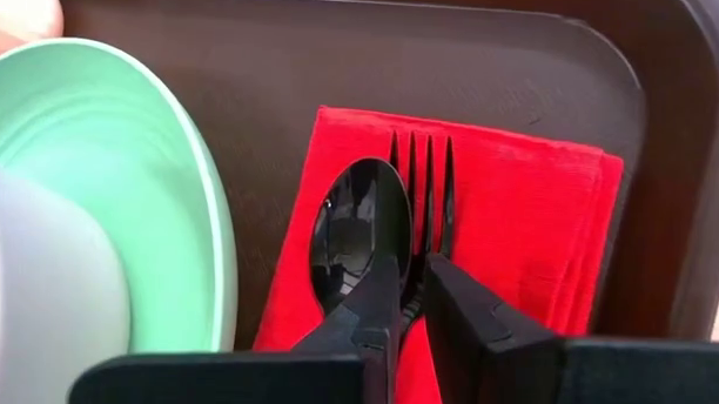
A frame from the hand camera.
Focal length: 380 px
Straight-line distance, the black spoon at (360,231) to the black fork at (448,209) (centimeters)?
3.2

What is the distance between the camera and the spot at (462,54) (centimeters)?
15.6

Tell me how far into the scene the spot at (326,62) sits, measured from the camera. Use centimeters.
17.8

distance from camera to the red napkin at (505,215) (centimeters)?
12.6

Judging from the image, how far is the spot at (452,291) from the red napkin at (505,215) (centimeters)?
5.8

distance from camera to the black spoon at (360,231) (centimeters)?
13.3

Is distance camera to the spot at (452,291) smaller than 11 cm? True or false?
true

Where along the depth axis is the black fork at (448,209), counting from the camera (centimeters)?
13.2

